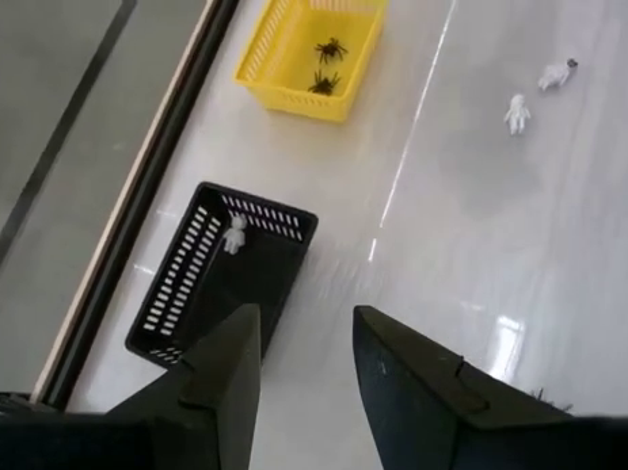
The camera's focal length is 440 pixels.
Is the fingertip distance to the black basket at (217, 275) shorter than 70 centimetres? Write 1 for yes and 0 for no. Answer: 1
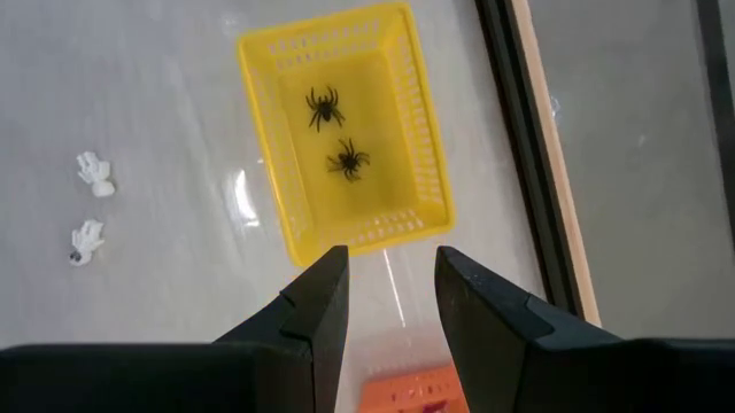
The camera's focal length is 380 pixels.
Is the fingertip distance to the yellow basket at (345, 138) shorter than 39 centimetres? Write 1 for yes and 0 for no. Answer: 1
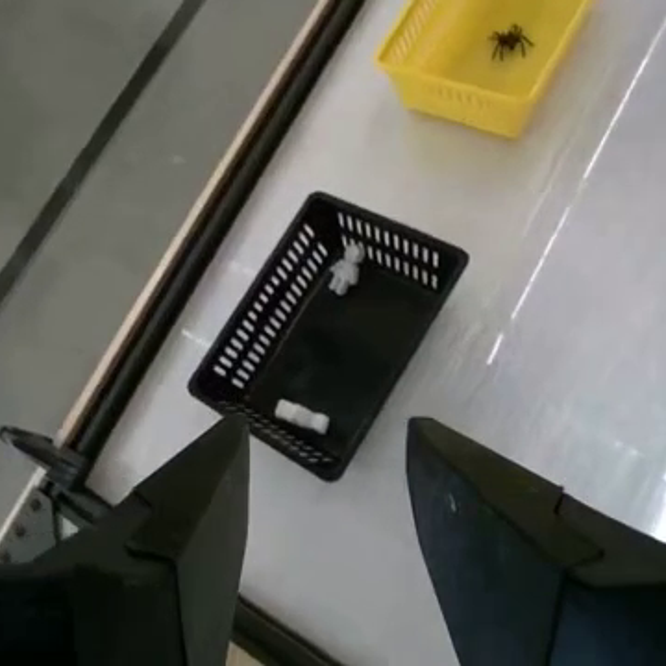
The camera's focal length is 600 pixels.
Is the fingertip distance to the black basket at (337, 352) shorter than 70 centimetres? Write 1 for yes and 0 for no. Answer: 1
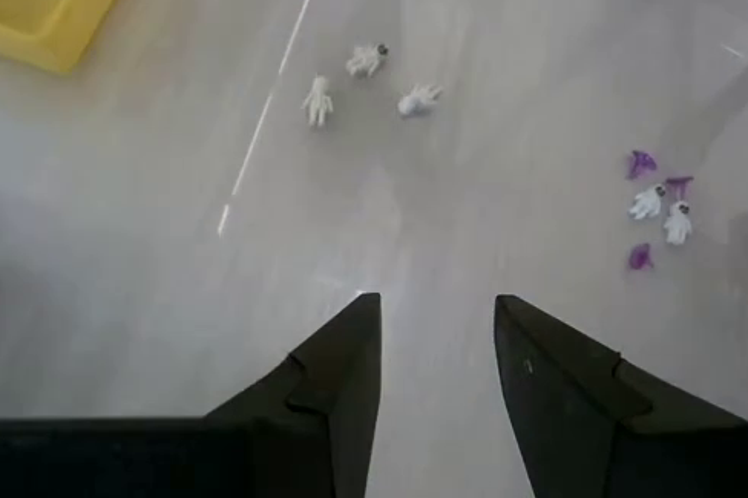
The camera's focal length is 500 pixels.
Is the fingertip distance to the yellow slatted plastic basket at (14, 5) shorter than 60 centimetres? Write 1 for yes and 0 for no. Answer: 1
